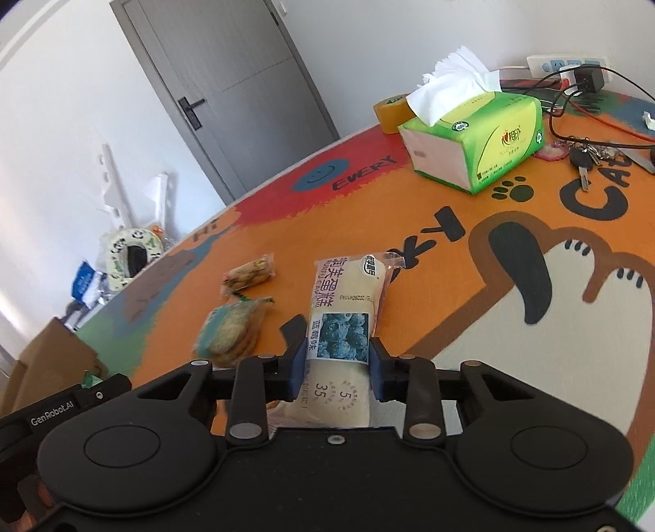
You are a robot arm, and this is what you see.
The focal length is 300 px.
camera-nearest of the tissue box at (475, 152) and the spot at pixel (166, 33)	the tissue box at (475, 152)
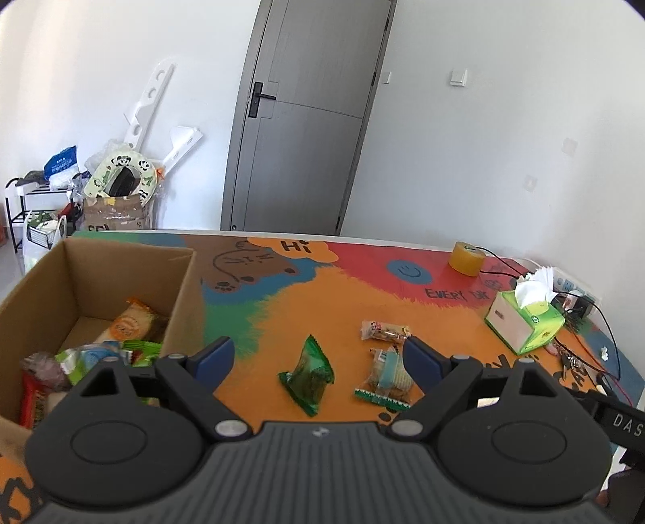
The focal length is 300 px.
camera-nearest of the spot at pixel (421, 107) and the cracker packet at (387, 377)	the cracker packet at (387, 377)
